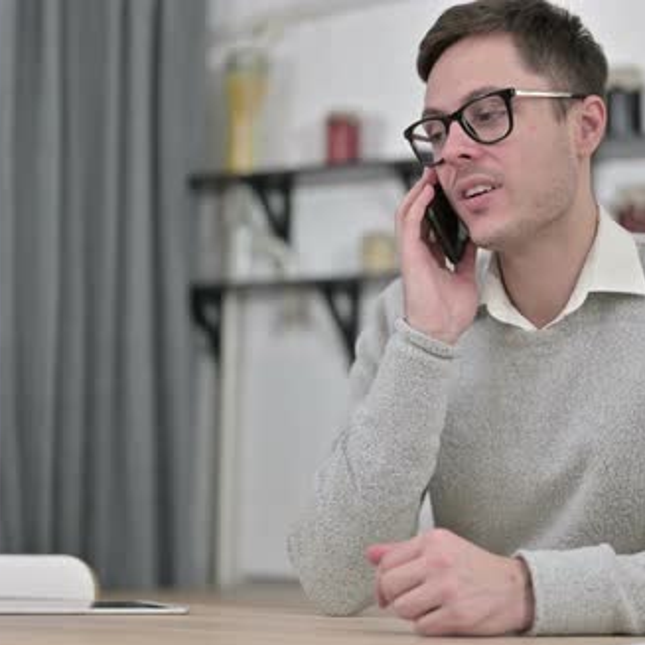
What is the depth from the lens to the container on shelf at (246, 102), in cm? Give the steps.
Edge pixels: (245, 48), (245, 171)
Actual size across the line of sight ≈ 32.2 cm
Size in pixels = 171 - 48 = 123 px
Focal length ≈ 1450 px
Depth = focal length × actual size / size in pixels = 1450 × 32.2 / 123 = 379.6 cm
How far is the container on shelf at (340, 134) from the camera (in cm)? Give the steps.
Edge pixels: (343, 110), (343, 164)
Actual size across the line of sight ≈ 13.6 cm
Size in pixels = 164 - 110 = 54 px
Depth = focal length × actual size / size in pixels = 1450 × 13.6 / 54 = 365.2 cm
